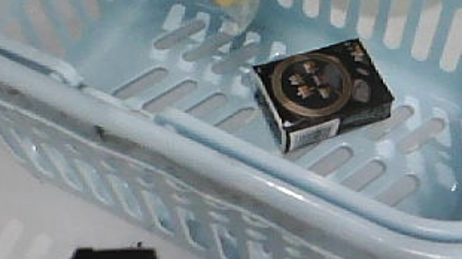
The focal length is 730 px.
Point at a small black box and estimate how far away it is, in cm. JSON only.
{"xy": [316, 94], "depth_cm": 43.8}
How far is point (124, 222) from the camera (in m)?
0.421
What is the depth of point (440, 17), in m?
0.431
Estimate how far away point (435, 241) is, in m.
0.224
